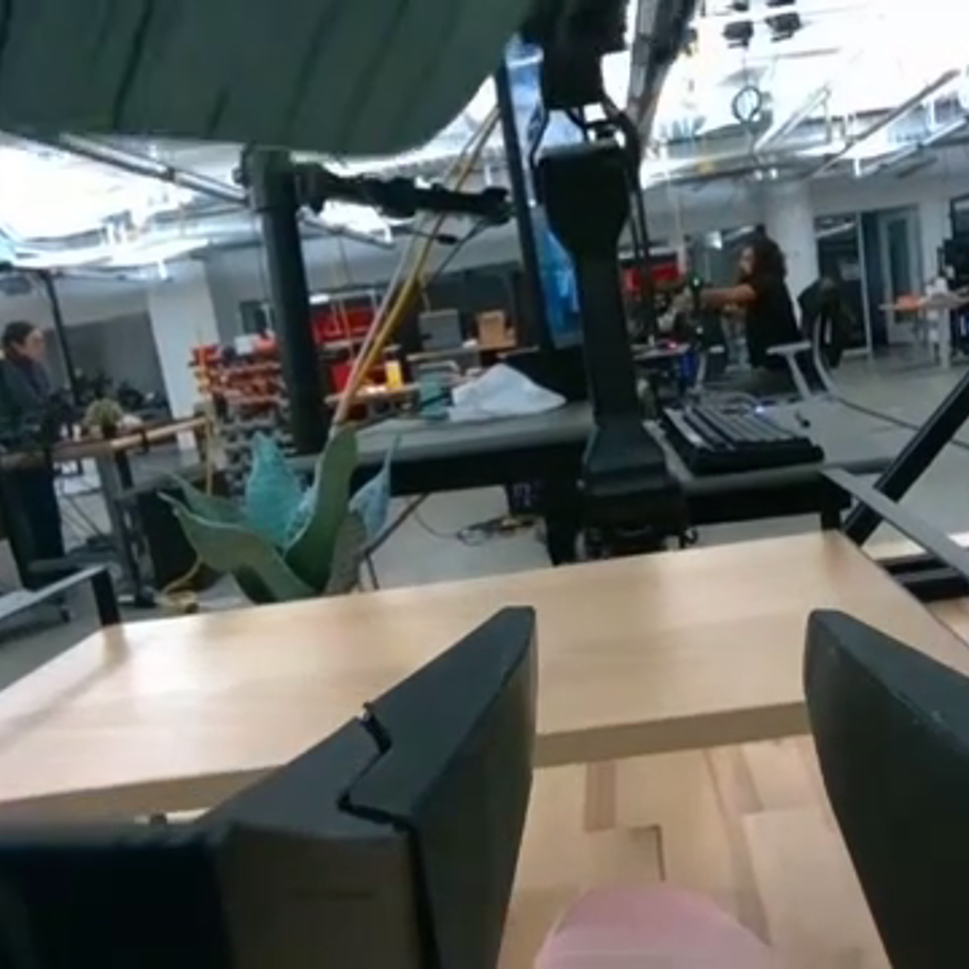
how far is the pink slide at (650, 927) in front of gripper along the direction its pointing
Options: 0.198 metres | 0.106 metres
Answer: 0.198 metres
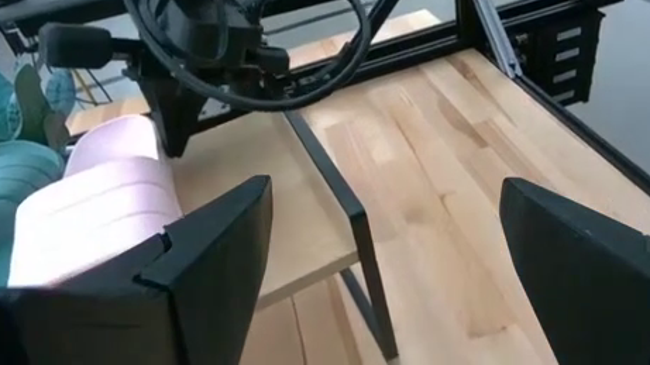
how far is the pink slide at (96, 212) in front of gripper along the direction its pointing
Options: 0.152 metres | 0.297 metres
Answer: 0.152 metres
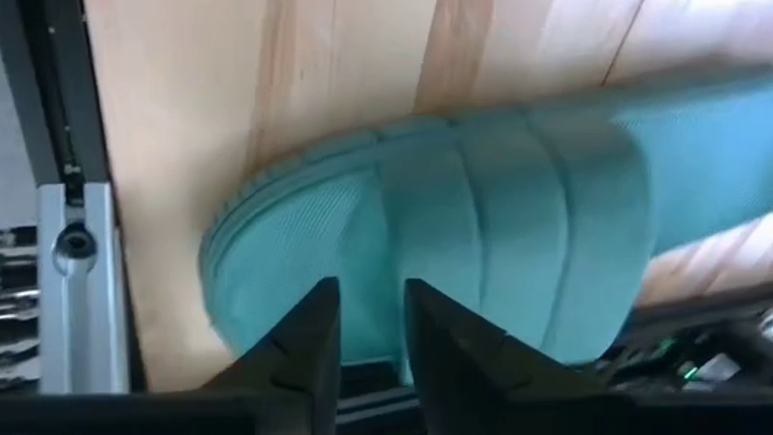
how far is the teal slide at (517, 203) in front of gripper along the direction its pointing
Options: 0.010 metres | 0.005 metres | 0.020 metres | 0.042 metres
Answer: 0.042 metres
